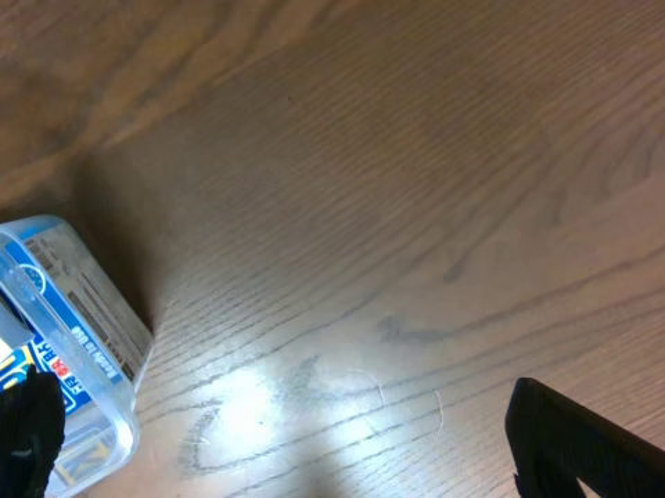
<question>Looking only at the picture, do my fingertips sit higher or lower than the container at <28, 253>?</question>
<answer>lower</answer>
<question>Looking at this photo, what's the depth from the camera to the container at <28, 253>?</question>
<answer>~20.2 centimeters</answer>
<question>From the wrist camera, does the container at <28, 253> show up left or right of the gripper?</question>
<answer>left</answer>
